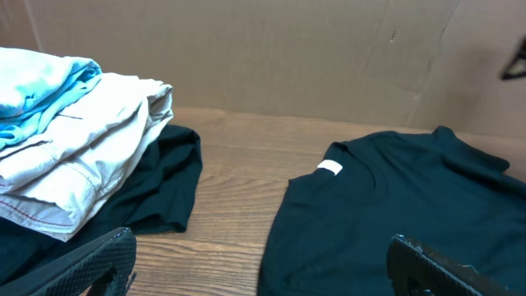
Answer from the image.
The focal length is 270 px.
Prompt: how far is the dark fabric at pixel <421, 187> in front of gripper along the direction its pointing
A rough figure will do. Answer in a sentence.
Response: Moving straight along its axis, the tool tip reaches the level of the dark fabric at pixel <421, 187> after 11 inches.

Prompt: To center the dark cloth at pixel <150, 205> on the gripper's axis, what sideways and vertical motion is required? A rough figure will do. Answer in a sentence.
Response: Aligning the claw with the dark cloth at pixel <150, 205> in the end effector's frame takes 5 inches left and 5 inches down.

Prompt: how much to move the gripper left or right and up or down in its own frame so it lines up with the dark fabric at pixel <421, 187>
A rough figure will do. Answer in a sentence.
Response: To center the dark fabric at pixel <421, 187> on the tool axis, the gripper moves 10 inches right and 7 inches down.

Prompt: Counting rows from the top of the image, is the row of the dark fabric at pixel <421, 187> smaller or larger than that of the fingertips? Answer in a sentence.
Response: The row number is smaller for the dark fabric at pixel <421, 187>.

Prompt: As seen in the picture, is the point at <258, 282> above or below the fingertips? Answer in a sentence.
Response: In the picture, the point at <258, 282> is below the fingertips.

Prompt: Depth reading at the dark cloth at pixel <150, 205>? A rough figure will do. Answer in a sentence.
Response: The image puts the dark cloth at pixel <150, 205> at a depth of 12 inches.

